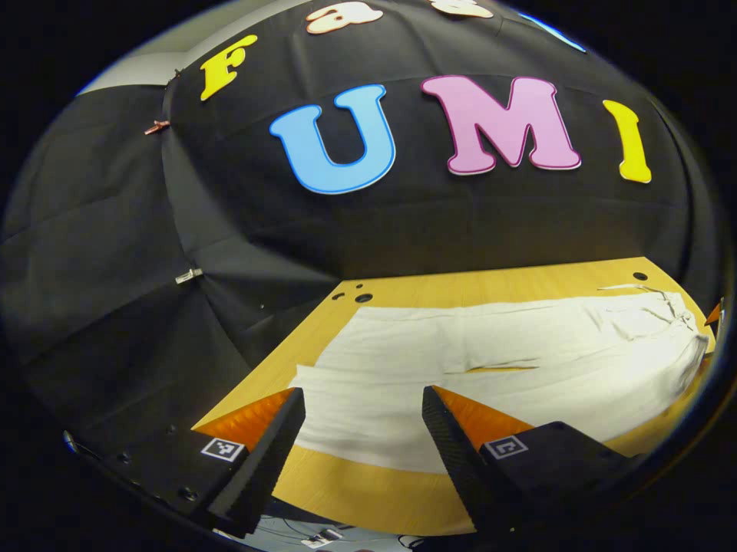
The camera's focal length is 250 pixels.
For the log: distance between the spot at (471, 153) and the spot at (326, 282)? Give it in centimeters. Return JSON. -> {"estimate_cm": 65.3}
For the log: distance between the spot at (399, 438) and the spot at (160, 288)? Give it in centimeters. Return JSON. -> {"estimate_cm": 82.7}
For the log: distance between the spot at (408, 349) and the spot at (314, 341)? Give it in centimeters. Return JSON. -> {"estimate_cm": 23.8}
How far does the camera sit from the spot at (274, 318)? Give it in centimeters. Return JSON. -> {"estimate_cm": 85.9}
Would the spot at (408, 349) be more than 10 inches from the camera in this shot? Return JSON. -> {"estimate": true}
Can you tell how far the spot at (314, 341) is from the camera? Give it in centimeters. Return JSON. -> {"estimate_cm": 56.3}
